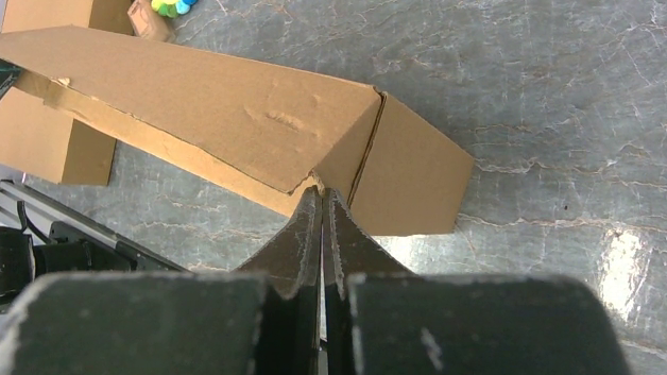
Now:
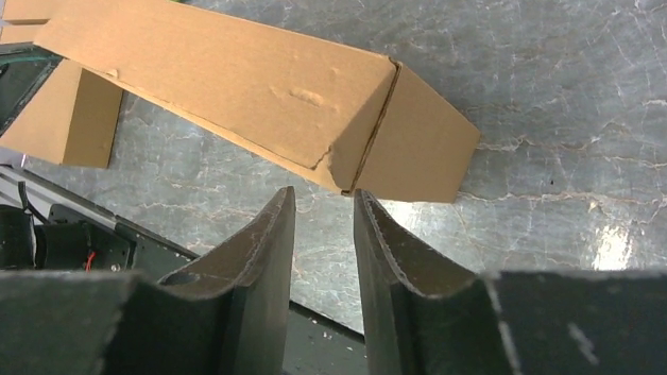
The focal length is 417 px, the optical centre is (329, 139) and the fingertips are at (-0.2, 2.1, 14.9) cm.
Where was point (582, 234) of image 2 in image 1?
[599, 262]
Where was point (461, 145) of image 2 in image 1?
[455, 173]
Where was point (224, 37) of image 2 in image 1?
[200, 66]
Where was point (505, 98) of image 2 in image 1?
[514, 118]
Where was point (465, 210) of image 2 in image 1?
[475, 236]
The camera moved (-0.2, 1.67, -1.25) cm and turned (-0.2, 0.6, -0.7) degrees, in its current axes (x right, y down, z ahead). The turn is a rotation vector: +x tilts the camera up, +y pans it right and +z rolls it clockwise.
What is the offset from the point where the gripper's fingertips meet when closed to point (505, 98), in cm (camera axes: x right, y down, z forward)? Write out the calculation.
Match in image 1: (514, 118)
Lens distortion: small
With the camera's turn undone = (514, 118) rotated by (0.2, -0.6, 0.7) degrees = (509, 119)
Shift in y = 119 − 98 = 21 px
Pixels from centre = 119 − 139 = -20 px
Depth = (focal length × move down − pixels from centre × move ahead) / shift = (417 × 1.67 − (-20) × (-1.25)) / 21 = (696.39 − 25) / 21 = 671.39 / 21 = 32.0 cm
Right of the camera = (x − centre x) × depth / focal length = (505 − 329) × 32.0 / 417 = 13.5 cm
Down from the camera = (y − centre y) × depth / focal length = (98 − 139) × 32.0 / 417 = -3.1 cm
From the fingertips = (right, down, depth) − fingertips = (13.5, -3.1, 32.0) − (-0.2, 2.1, 14.9) = (13.7, -5.2, 17.1) cm
Between the fingers? no
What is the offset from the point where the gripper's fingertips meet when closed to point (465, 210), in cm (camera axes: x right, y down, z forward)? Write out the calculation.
Match in image 1: (475, 236)
Lens distortion: small
With the camera's turn undone = (475, 236) rotated by (0.2, -0.6, 0.7) degrees = (469, 236)
Shift in y = 236 − 210 = 26 px
Pixels from centre = 236 − 139 = 97 px
Depth = (focal length × move down − pixels from centre × move ahead) / shift = (417 × 1.67 − 97 × (-1.25)) / 26 = (696.39 − (-121.25)) / 26 = 817.64 / 26 = 31.4 cm
Right of the camera = (x − centre x) × depth / focal length = (465 − 329) × 31.4 / 417 = 10.2 cm
Down from the camera = (y − centre y) × depth / focal length = (210 − 139) × 31.4 / 417 = 5.3 cm
From the fingertips = (right, down, depth) − fingertips = (10.2, 5.3, 31.4) − (-0.2, 2.1, 14.9) = (10.4, 3.2, 16.5) cm
Between the fingers? no
